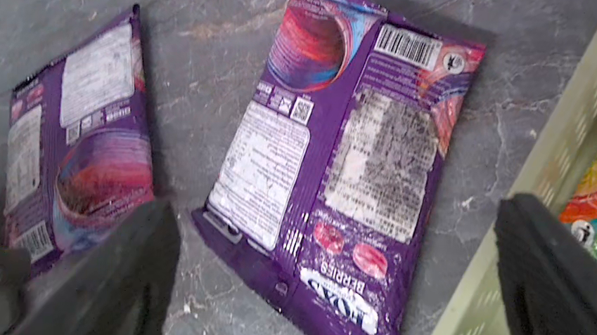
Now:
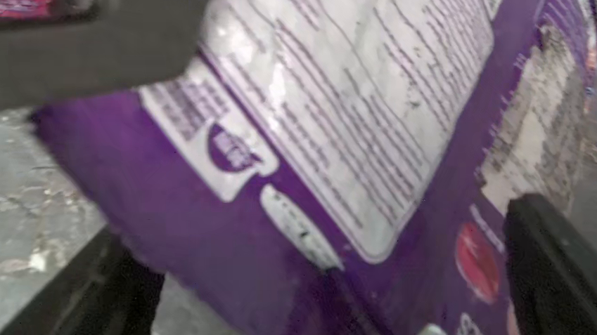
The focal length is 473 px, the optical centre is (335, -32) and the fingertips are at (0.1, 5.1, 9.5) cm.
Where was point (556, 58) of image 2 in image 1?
[371, 108]
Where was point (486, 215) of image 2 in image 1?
[330, 213]
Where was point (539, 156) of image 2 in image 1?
[363, 170]
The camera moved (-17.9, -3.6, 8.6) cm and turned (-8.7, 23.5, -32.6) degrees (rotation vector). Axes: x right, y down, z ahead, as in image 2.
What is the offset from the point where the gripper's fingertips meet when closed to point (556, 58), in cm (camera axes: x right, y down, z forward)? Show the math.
In image 1: (371, 108)
Lens distortion: small
Without the rotation = (371, 108) rotated by (8.7, -23.5, 32.6) degrees = (116, -15)
Disparity in x = 116 − 556 = -440 px
Pixels from centre = 116 − 335 = -219 px
Depth = (focal length × move right − pixels from centre × move ahead) / disparity = (473 × (-17.9) − (-219) × 8.6) / (-440) = (-8466.7 − (-1883.4)) / (-440) = -6583.3 / (-440) = 15.0 cm
Right of the camera ≈ 7.0 cm
Down from the camera ≈ 2.7 cm
From the fingertips = (right, down, depth) − fingertips = (7.0, 2.7, 15.0) − (0.1, 5.1, 9.5) = (6.9, -2.4, 5.5) cm
Between the fingers? no
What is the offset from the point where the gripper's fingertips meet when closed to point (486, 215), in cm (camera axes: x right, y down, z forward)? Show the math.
In image 1: (330, 213)
Lens distortion: small
Without the rotation = (330, 213) rotated by (8.7, -23.5, 32.6) degrees = (11, 59)
Disparity in x = 11 − 486 = -475 px
Pixels from centre = 11 − 335 = -324 px
Depth = (focal length × move right − pixels from centre × move ahead) / disparity = (473 × (-17.9) − (-324) × 8.6) / (-475) = (-8466.7 − (-2786.4)) / (-475) = -5680.3 / (-475) = 12.0 cm
Right of the camera ≈ 3.9 cm
Down from the camera ≈ 5.9 cm
From the fingertips = (right, down, depth) − fingertips = (3.9, 5.9, 12.0) − (0.1, 5.1, 9.5) = (3.8, 0.8, 2.5) cm
Between the fingers? no
